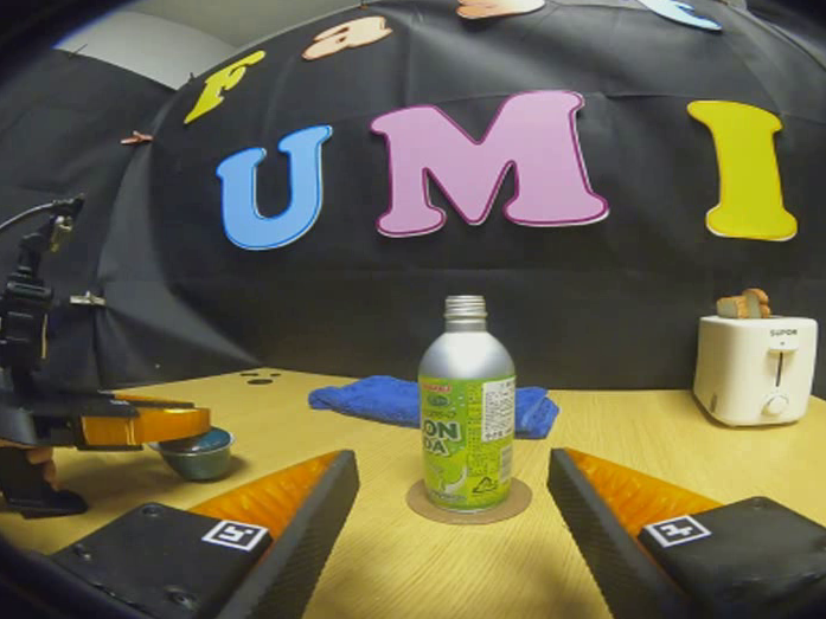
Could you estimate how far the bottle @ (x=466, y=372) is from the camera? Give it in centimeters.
21.2 cm.

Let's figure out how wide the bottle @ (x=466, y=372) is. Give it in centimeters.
5.8 cm.

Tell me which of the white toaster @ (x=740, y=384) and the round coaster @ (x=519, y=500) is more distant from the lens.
The white toaster.

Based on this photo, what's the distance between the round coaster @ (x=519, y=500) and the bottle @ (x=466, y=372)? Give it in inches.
5.2 in.

